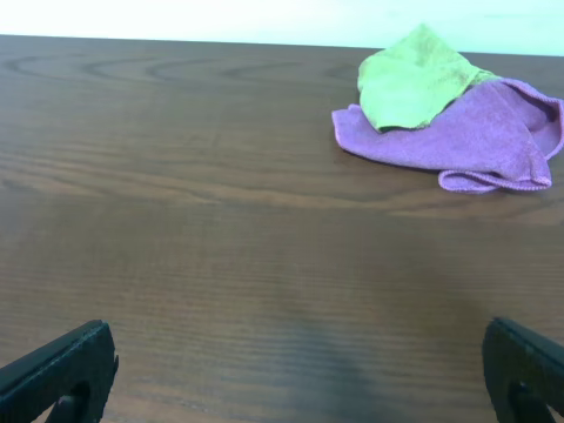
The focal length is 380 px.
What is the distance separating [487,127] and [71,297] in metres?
0.363

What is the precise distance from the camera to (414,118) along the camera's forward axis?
376mm

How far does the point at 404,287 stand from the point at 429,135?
0.492ft

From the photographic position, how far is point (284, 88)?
470 mm

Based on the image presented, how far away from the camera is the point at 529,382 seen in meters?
0.074

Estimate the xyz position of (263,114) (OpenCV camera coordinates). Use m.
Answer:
(-0.020, -0.109, 0.429)

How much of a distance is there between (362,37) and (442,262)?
40.5 centimetres

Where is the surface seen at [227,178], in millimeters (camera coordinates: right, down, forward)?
(-50, -31, 353)

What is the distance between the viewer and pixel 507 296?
258mm

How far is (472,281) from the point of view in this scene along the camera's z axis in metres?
0.268

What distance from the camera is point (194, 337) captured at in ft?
0.799

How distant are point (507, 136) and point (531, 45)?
309 millimetres

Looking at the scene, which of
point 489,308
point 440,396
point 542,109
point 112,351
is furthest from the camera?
point 542,109

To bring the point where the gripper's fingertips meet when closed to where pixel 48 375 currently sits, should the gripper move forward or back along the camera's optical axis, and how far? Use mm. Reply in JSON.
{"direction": "back", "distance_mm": 21}

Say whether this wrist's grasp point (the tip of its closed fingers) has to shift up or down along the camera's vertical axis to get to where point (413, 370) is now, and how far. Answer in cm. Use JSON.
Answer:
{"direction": "down", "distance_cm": 6.1}

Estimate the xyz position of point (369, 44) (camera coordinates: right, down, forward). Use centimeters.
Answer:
(13.1, -24.9, 56.1)

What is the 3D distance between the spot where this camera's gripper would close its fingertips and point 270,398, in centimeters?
14.2

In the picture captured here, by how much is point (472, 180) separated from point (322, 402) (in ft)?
0.764

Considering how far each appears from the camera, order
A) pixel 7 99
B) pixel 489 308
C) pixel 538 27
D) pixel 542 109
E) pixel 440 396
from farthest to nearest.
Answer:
pixel 538 27 → pixel 7 99 → pixel 542 109 → pixel 489 308 → pixel 440 396

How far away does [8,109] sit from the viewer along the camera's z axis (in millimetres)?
446

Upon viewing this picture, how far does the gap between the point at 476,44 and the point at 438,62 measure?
0.616 feet

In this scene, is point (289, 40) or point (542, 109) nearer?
point (542, 109)

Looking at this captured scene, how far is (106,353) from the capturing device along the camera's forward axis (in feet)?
0.310

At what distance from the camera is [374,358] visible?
0.231m

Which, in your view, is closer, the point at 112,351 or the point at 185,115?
the point at 112,351

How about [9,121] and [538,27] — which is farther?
[538,27]

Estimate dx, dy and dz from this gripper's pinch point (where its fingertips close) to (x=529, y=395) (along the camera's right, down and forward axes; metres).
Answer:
(0.048, 0.003, -0.019)
